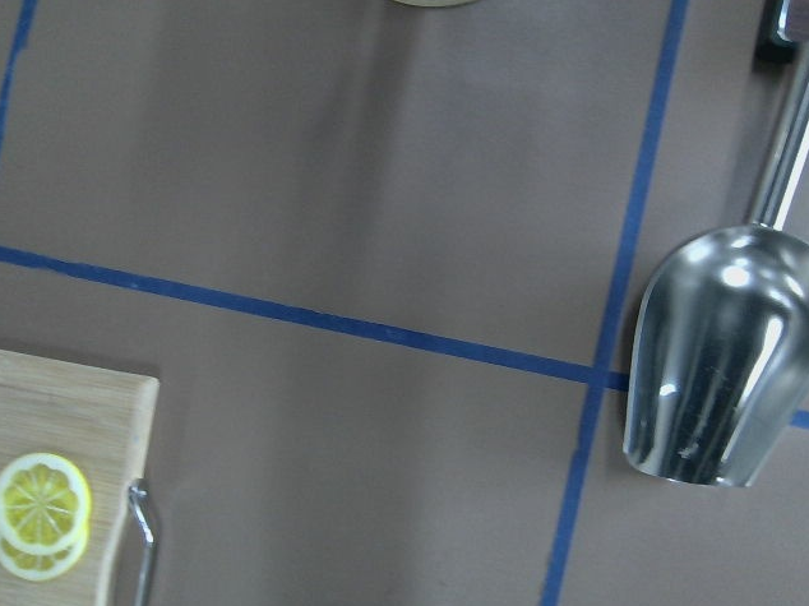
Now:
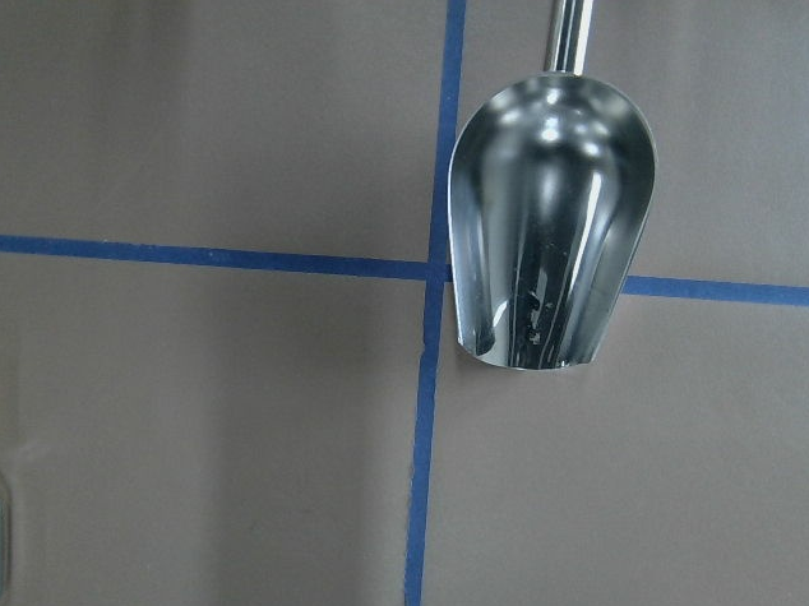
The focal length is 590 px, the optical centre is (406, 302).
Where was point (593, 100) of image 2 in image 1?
[785, 254]
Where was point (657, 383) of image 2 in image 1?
[792, 509]
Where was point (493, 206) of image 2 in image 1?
[673, 330]
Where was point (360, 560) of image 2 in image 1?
out of view
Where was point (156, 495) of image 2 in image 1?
[302, 549]
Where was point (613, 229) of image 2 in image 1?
[786, 367]
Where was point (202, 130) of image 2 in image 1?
[396, 215]
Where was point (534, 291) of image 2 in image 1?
[699, 411]
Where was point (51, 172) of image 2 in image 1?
[248, 233]
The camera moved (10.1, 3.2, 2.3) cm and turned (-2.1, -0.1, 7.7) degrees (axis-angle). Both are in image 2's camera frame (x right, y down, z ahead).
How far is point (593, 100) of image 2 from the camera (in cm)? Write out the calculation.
Match in image 1: (785, 254)
Lens distortion: small
With the camera's turn undone = (785, 254) rotated by (2.1, 0.1, -7.7) degrees = (777, 181)
Disparity in x = 777 - 593 = 184 px
Pixels from centre = 777 - 406 = 371 px
Depth = (focal length * move right - pixels from centre * move ahead) / disparity = (590 * 10.1 - 371 * 2.3) / 184 = (5959 - 853.3) / 184 = 5105.7 / 184 = 27.7 cm
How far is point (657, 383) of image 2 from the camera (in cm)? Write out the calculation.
Match in image 1: (792, 509)
Lens distortion: small
With the camera's turn undone = (792, 509) rotated by (2.1, 0.1, -7.7) degrees = (812, 432)
Disparity in x = 812 - 657 = 155 px
Pixels from centre = 812 - 406 = 406 px
Depth = (focal length * move right - pixels from centre * move ahead) / disparity = (590 * 10.1 - 406 * 2.3) / 155 = (5959 - 933.8) / 155 = 5025.2 / 155 = 32.4 cm
